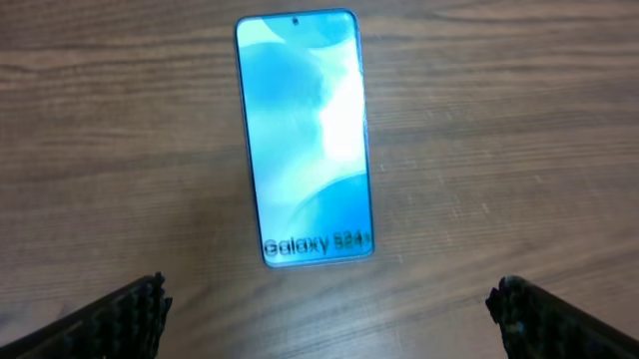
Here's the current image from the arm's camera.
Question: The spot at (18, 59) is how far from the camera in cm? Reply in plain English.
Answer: Approximately 19.5 centimeters.

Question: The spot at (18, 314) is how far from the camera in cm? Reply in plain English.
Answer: Approximately 21.3 centimeters.

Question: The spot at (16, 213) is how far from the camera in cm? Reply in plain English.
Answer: Approximately 20.5 centimeters.

